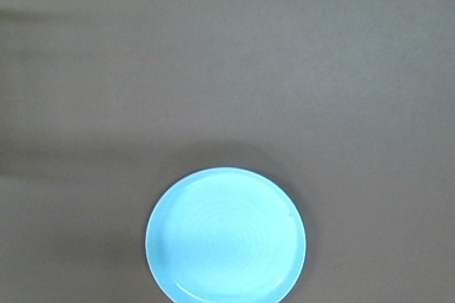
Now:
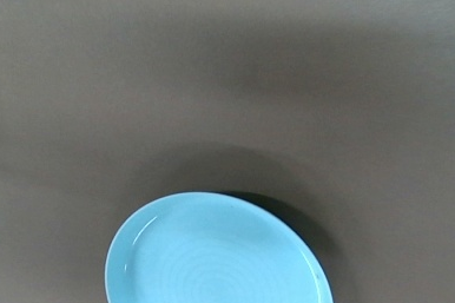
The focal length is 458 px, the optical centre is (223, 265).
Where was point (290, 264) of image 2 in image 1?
[273, 210]
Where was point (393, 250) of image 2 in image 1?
[333, 190]
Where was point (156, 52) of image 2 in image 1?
[178, 85]
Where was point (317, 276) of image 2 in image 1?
[294, 216]
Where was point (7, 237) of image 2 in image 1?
[57, 230]
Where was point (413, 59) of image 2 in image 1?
[328, 78]
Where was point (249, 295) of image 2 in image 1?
[247, 238]
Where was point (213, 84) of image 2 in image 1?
[217, 101]
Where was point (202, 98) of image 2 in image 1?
[209, 111]
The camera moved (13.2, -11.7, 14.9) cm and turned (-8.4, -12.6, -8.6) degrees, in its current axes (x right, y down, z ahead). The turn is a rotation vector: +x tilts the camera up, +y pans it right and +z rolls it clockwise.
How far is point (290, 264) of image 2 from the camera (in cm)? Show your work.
Same point in image 1: (273, 210)
Lens distortion: small
With the camera's turn undone = (273, 210) rotated by (8.4, 12.6, 8.6) degrees = (396, 152)
Parallax in y = 152 − 264 = -112 px
Pixels from centre = 152 − 265 = -113 px
Depth = (focal length × move down − pixels from centre × move ahead) ÷ parallax = (458 × (-11.7) − (-113) × 14.9) ÷ (-112) = (-5358.6 − (-1683.7)) ÷ (-112) = -3674.9 ÷ (-112) = 32.8 cm
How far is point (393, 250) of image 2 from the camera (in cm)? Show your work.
Same point in image 1: (333, 190)
Lens distortion: small
With the camera's turn undone = (333, 190) rotated by (8.4, 12.6, 8.6) degrees = (471, 137)
Parallax in y = 137 − 250 = -113 px
Pixels from centre = 137 − 265 = -128 px
Depth = (focal length × move down − pixels from centre × move ahead) ÷ parallax = (458 × (-11.7) − (-128) × 14.9) ÷ (-113) = (-5358.6 − (-1907.2)) ÷ (-113) = -3451.4 ÷ (-113) = 30.5 cm
